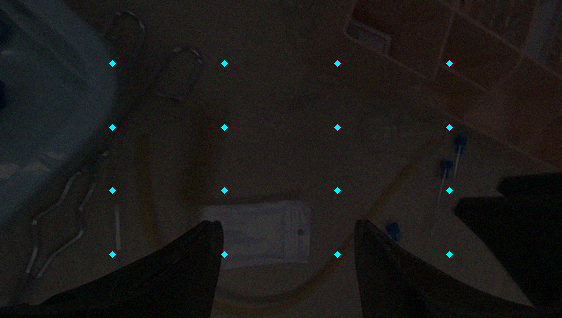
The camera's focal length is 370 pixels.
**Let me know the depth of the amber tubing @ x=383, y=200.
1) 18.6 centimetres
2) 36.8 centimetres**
2

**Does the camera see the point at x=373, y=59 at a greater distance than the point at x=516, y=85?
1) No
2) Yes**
1

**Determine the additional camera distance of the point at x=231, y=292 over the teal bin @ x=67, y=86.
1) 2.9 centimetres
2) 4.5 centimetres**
2

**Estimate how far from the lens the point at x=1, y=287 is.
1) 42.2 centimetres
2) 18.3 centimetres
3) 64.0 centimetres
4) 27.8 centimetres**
4

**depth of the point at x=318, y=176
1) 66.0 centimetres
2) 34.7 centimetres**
2

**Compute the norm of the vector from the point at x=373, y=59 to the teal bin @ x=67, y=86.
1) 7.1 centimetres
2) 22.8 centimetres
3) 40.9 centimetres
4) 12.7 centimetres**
2

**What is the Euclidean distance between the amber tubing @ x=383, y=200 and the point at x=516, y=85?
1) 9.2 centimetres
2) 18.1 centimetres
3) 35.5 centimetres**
2

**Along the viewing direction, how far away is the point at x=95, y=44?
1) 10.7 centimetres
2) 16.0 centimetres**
2

